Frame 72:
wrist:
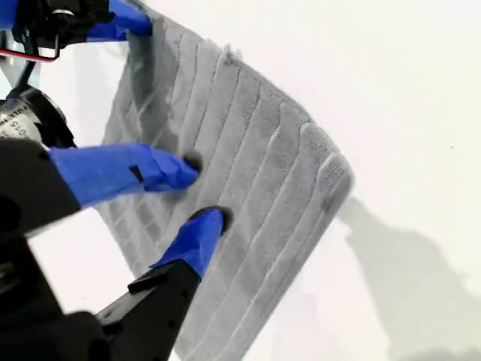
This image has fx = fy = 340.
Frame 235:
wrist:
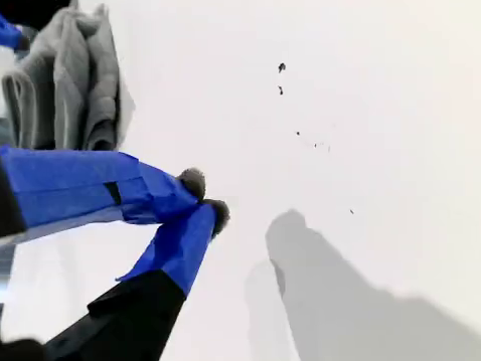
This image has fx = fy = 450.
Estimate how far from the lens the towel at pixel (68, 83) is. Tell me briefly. 33.4 centimetres, roughly.
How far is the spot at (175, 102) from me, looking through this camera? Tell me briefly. About 24.6 centimetres from the camera.
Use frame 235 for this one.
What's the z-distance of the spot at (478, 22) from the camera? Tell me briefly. Somewhere near 10.1 centimetres.
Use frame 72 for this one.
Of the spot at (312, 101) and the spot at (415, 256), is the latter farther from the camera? No
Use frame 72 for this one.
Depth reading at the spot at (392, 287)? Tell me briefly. 20.9 centimetres or so.
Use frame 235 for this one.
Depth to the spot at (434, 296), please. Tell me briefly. Maybe 10.4 centimetres.
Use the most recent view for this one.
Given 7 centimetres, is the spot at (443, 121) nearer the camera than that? No
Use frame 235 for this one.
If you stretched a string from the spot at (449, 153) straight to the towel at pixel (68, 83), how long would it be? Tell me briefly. 29.6 centimetres or so.
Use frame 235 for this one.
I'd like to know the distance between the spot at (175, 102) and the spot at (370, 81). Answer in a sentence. I'd say 14.0 centimetres.
